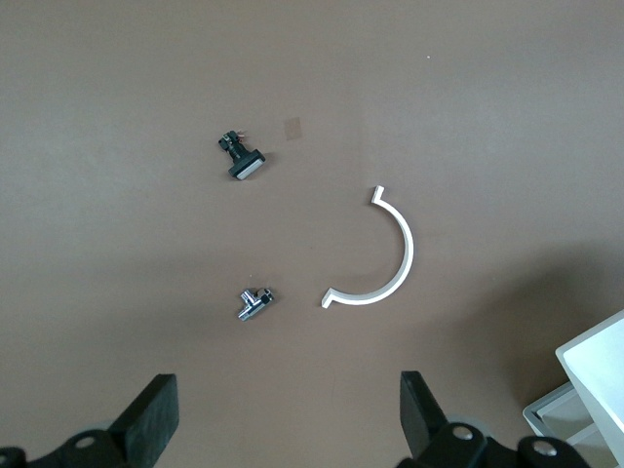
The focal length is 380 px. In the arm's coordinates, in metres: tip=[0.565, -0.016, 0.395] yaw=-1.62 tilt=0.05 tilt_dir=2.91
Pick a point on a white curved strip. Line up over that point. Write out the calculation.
White curved strip: pixel (354, 299)
Going straight down, the gripper lands at: (310, 243)
Gap right in the picture ≈ 0.062 m
Gap up in the picture ≈ -0.083 m
Picture right, in the arm's axes = (cos(yaw), sin(yaw)) = (cos(-1.62), sin(-1.62)) = (-0.049, -0.999)
Picture up, in the arm's axes = (-sin(yaw), cos(yaw)) = (0.999, -0.049)
Move = gap right * picture right + gap up * picture up = 0.062 * (-0.049, -0.999) + (-0.083) * (0.999, -0.049) = (-0.086, -0.058) m
New position = tip + move = (0.565, -0.016) + (-0.086, -0.058) = (0.479, -0.074) m
Length of the move = sqrt((-0.086)^2 + (-0.058)^2) = 0.104 m
Lined up to begin with (within 0.02 m)? 0.104 >= 0.02, so no
